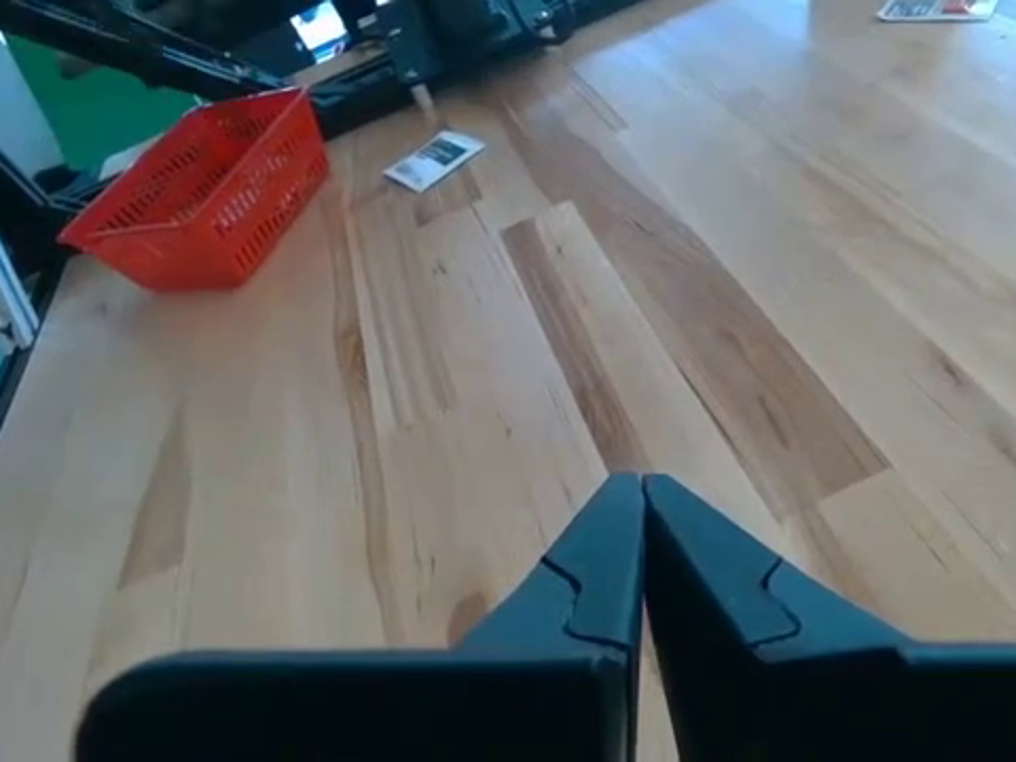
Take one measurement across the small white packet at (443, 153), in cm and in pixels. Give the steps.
Real span ≈ 5.8 cm
Endpoints: (400, 183), (468, 136)
Span in the image = √((468 - 400)² + (183 - 136)²) = 83 px
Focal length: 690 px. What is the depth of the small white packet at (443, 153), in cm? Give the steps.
Depth = focal length × real span / span in the image = 690 × 5.8 / 83 = 48.2 cm
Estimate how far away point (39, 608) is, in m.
0.298
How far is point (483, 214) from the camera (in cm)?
40.5
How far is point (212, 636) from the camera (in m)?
0.263
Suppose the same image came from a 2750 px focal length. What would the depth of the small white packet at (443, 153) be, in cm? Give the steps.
Depth = focal length × real span / span in the image = 2750 × 5.8 / 83 = 192.2 cm
